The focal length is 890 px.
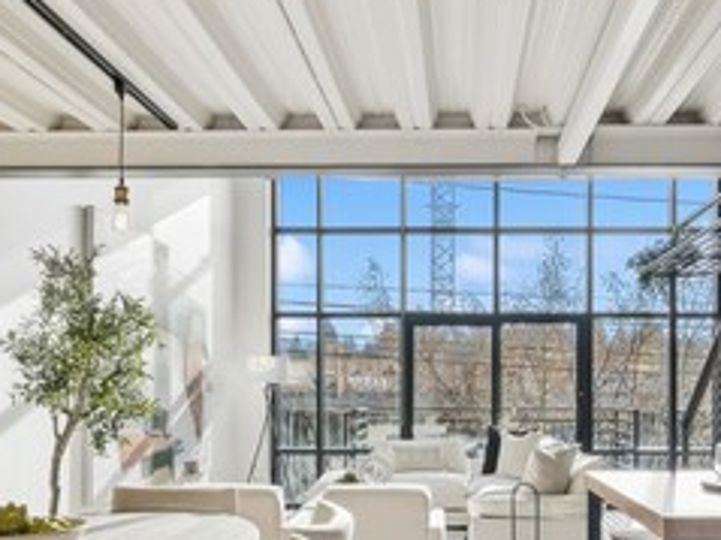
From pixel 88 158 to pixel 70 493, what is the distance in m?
2.42

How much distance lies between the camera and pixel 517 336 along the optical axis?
9385mm

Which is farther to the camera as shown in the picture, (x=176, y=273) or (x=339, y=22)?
(x=176, y=273)

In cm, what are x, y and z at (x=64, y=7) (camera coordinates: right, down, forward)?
(-96, -84, 324)

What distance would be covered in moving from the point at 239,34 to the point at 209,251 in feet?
18.9

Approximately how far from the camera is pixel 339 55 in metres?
3.71

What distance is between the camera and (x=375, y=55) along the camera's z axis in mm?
3605

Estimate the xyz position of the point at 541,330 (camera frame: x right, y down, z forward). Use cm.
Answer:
(194, 66, 936)

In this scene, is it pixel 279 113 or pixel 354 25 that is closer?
pixel 354 25

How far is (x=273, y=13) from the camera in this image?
324 centimetres

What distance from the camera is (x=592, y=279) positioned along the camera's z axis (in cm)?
939

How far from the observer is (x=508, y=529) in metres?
5.42

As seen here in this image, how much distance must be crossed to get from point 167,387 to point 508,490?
3394mm

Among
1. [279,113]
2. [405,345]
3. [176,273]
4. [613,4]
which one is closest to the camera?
[613,4]

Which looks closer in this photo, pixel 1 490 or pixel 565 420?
pixel 1 490

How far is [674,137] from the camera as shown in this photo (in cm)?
430

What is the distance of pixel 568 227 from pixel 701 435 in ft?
9.11

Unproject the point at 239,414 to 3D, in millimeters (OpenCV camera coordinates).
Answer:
(-1327, 1665, 10066)

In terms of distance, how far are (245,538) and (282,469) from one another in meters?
7.33

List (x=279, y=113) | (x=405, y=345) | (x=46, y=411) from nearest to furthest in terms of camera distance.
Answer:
1. (x=279, y=113)
2. (x=46, y=411)
3. (x=405, y=345)

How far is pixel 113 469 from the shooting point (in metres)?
6.60

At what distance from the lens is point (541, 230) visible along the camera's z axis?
9.60 meters

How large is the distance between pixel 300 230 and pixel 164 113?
235 inches
